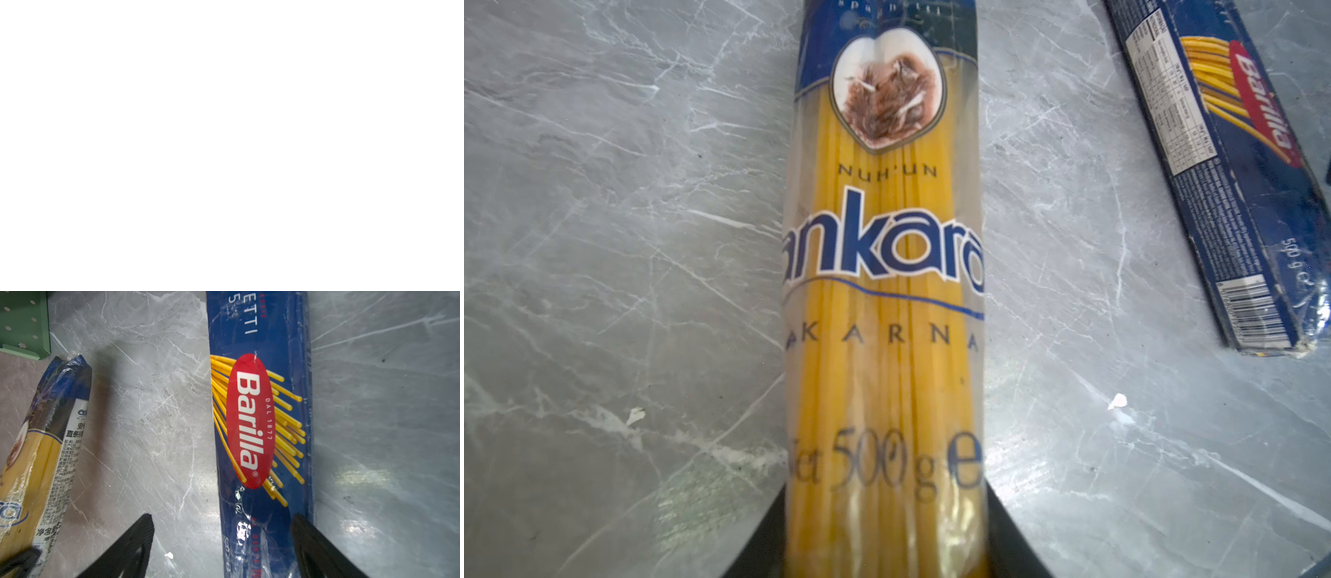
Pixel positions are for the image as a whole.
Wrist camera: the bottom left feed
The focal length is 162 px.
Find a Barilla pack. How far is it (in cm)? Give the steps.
Pixel: (261, 415)
Opposite edges: (215, 436), (311, 430)
Size in the image = √((311 − 215)² + (436 − 430)²) = 96 px
Actual size ≈ 6.5 cm
Depth = focal length × actual size ÷ size in the image = 162 × 6.5 ÷ 96 = 11.0 cm
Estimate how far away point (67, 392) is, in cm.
18.5
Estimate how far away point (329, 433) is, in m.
0.124
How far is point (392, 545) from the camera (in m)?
0.111
